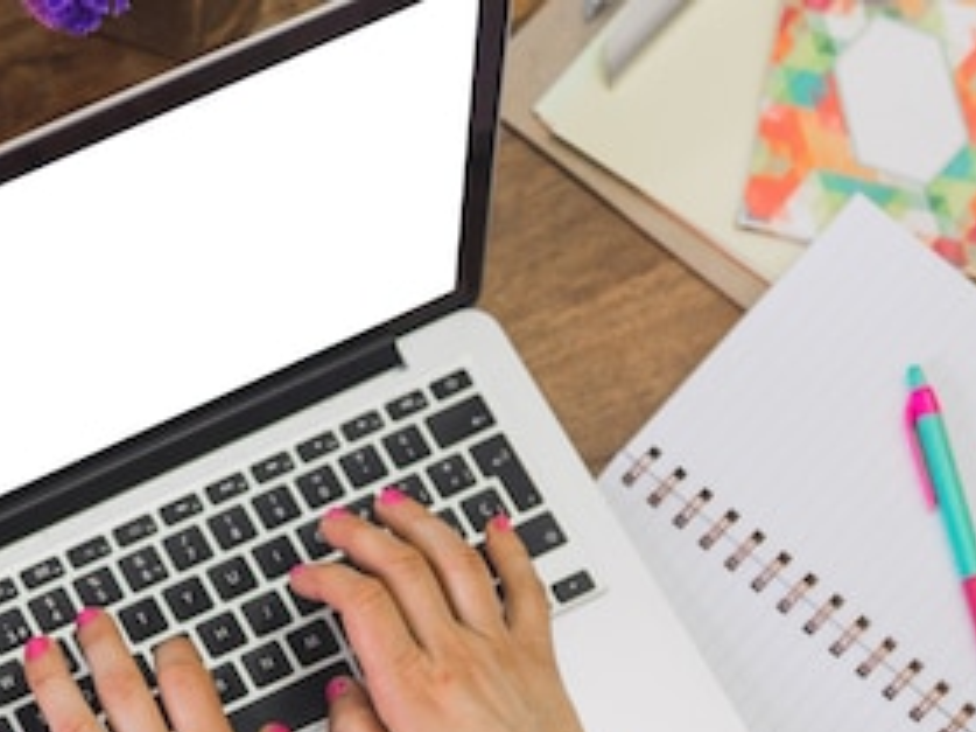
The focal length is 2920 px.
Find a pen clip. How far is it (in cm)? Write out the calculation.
Location: (918, 436)
Edges: (918, 380), (928, 506)
Span in the image = √((928 - 918)² + (506 - 380)²) = 126 px
Physical span ≈ 4.8 cm
Depth = focal length × physical span / span in the image = 2920 × 4.8 / 126 = 111.2 cm
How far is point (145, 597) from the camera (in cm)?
107.0
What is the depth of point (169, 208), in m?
1.007
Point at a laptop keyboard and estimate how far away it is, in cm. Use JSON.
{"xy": [173, 590], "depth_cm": 107.1}
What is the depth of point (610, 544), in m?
1.090
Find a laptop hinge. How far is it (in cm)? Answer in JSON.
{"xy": [120, 471], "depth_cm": 107.8}
